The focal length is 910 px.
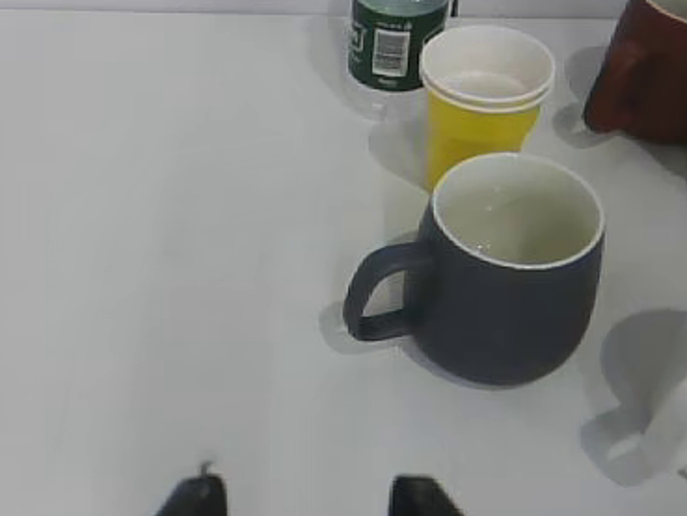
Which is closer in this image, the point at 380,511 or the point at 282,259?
the point at 380,511

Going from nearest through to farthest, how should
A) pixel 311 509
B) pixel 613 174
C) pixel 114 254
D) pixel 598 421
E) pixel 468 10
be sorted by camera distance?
pixel 311 509 < pixel 598 421 < pixel 114 254 < pixel 613 174 < pixel 468 10

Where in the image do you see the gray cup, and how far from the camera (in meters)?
(509, 265), 0.390 meters

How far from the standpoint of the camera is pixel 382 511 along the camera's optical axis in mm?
393

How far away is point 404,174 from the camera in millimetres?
561

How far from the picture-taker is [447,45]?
523mm

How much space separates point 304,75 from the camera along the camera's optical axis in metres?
0.631

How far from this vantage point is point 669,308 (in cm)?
49.2

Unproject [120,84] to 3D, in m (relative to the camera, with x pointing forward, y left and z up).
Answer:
(0.613, 0.150, 0.116)

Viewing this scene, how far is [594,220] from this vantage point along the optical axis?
16.12 inches

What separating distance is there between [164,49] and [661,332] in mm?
382

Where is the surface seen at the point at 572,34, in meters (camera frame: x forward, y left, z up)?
(0.686, -0.164, 0.161)

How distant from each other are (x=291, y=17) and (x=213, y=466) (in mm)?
392

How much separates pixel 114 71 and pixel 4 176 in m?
0.125

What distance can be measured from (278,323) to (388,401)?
72 millimetres

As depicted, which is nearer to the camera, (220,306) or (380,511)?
(380,511)

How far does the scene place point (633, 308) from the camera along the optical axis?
1.609ft

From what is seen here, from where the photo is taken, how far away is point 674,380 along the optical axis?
0.411 m
